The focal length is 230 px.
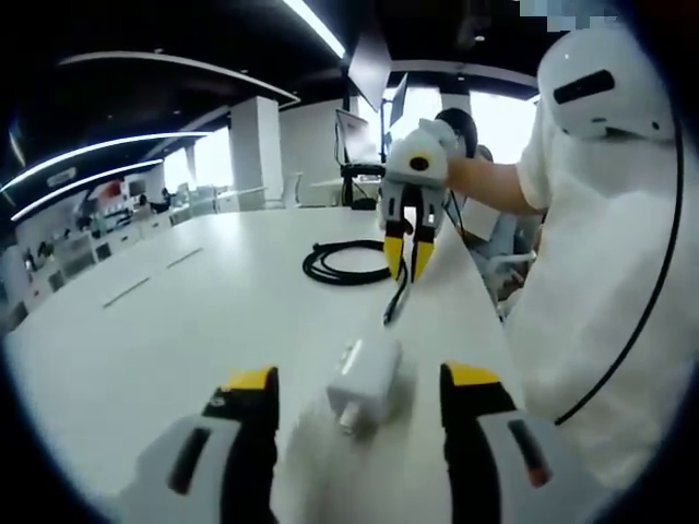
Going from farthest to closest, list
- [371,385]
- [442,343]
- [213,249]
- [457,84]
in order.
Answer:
[457,84] → [213,249] → [442,343] → [371,385]

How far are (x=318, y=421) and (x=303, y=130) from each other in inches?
206.97

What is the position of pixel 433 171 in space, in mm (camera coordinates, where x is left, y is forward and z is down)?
(-93, 249, -106)

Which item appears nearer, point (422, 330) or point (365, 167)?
point (422, 330)

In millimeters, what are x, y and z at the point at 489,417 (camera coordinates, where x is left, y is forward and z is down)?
(-47, 56, 55)

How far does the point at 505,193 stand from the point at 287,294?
15.40 inches

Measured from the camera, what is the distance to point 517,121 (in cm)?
302.0

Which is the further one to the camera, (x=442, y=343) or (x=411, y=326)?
(x=411, y=326)

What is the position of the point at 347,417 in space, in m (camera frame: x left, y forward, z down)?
(0.004, 0.105, 0.085)

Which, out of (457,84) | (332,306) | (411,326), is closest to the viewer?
(411,326)

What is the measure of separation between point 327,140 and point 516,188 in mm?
4761

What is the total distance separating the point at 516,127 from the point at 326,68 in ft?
12.132

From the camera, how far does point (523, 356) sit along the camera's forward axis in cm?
15.2

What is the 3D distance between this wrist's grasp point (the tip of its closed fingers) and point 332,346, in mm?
67

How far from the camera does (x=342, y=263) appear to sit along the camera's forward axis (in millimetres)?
347

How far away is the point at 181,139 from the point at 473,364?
7.273m

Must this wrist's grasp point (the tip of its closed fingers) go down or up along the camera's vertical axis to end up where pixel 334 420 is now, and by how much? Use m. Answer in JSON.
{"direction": "down", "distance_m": 0.050}

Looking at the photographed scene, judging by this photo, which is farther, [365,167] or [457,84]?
[457,84]

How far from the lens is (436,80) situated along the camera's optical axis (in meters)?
3.202

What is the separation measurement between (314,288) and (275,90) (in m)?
4.587

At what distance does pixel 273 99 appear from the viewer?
12.235 ft

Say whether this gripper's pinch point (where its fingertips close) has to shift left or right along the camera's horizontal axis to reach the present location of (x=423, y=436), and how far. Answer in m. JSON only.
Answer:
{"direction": "right", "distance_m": 0.043}

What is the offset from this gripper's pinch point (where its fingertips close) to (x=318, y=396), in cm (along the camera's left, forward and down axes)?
(2.2, 1.3, 4.3)

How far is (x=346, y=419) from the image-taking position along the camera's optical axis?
0.340 ft

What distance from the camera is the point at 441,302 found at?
0.233 meters

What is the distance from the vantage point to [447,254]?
35.3cm

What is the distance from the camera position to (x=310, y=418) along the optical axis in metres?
0.120
